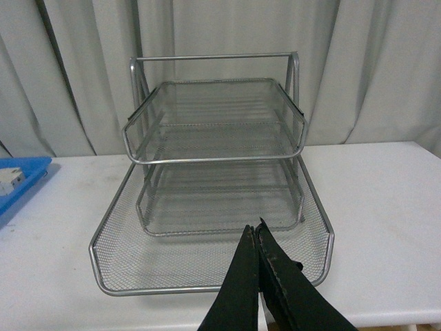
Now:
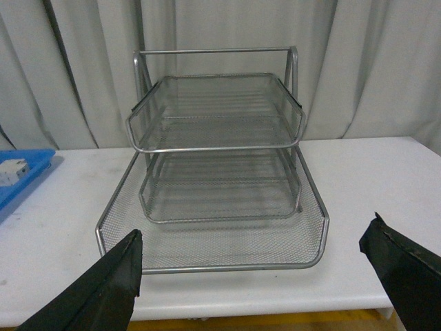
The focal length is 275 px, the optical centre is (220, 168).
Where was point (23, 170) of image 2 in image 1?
[18, 179]
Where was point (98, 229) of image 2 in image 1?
[92, 247]
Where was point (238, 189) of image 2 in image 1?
[238, 198]
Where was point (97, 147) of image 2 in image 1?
[94, 154]
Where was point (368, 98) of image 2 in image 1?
[371, 103]
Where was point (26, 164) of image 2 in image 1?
[21, 173]
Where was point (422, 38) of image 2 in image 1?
[425, 42]
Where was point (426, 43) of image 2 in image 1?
[430, 47]
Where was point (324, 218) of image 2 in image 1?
[329, 234]
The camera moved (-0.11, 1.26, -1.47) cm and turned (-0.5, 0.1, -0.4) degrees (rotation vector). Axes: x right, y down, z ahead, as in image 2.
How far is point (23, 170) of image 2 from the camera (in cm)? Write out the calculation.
Same point in image 1: (18, 179)
Lens distortion: small
Corrected for the turn = (18, 179) rotated by (0.5, -0.1, 0.4) degrees = (17, 175)
Shift in x = 17 - 23 = -6 px, too small to triangulate
Depth ≈ 61.7 cm
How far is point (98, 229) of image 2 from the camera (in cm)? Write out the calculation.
Same point in image 1: (92, 247)
Lens distortion: small
Corrected for the turn = (92, 247) rotated by (0.5, -0.1, 0.4) degrees = (91, 244)
Shift in y = 244 - 229 = 15 px
Pixels from centre = 244 - 168 = 76 px
Depth = (focal length * move down - pixels from centre * move ahead) / shift = (275 * 1.26 - 76 * (-1.47)) / 15 = (346.5 - (-111.72)) / 15 = 458.22 / 15 = 30.5 cm
